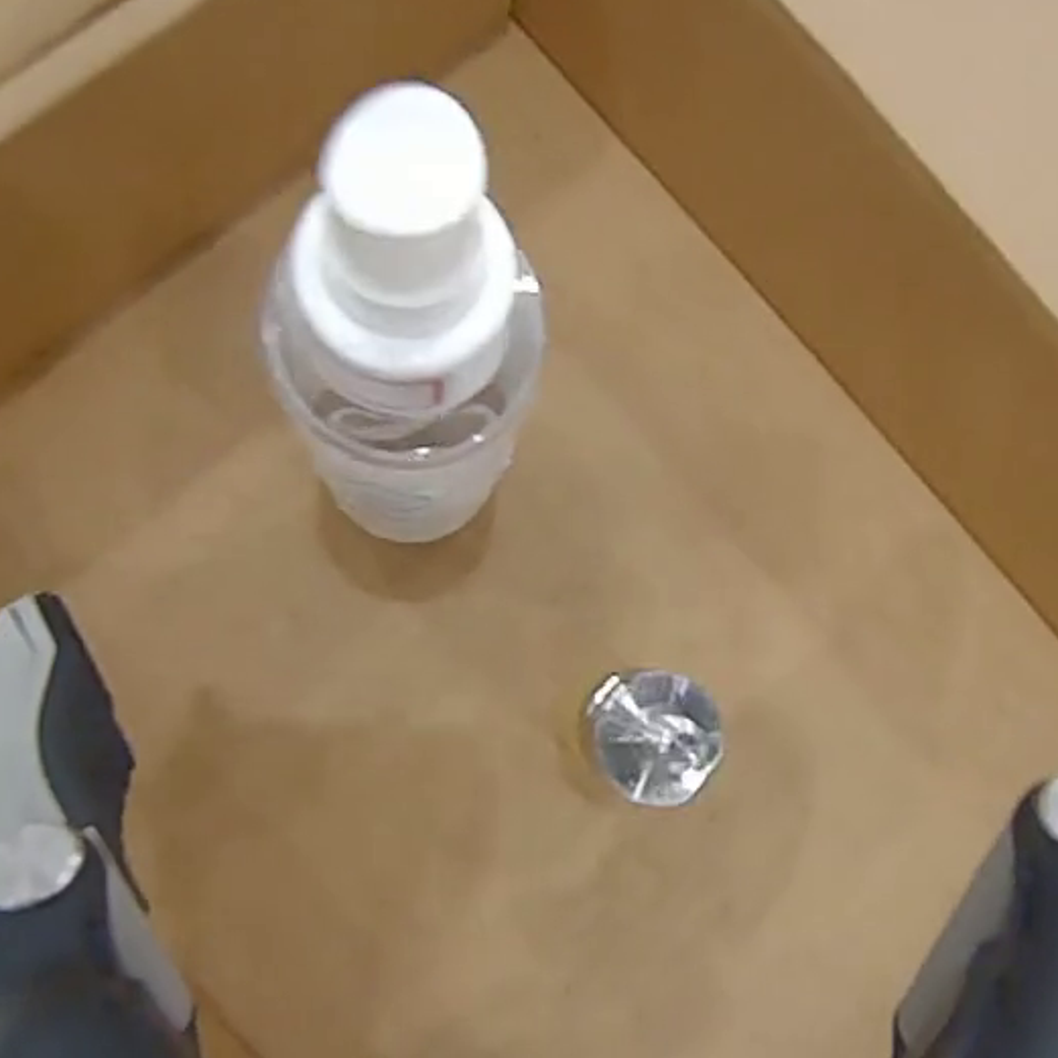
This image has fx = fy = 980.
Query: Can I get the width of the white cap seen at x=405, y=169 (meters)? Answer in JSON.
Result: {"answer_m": 0.015}
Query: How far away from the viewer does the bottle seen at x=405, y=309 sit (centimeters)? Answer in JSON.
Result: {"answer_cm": 10.5}
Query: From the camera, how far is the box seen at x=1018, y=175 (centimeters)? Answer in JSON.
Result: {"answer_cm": 19.1}
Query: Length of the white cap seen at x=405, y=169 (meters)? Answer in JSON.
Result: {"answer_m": 0.022}
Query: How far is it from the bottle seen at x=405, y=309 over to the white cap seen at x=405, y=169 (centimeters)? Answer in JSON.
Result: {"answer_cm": 1.9}
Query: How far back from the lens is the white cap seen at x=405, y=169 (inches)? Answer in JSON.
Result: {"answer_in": 3.5}
